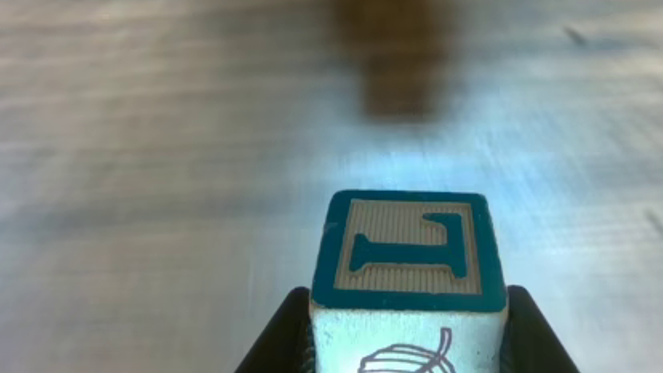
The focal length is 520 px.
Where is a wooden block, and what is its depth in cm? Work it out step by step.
Pixel: (409, 293)
Opposite edges: (311, 305), (505, 305)
Size in pixels = 505 - 311 = 194 px
Physical size ≈ 2.9 cm
Distance = focal length · physical size / size in pixels = 520 · 2.9 / 194 = 7.8 cm
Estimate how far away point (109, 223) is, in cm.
15.1
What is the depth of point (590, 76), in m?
0.123
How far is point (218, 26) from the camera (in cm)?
12.0
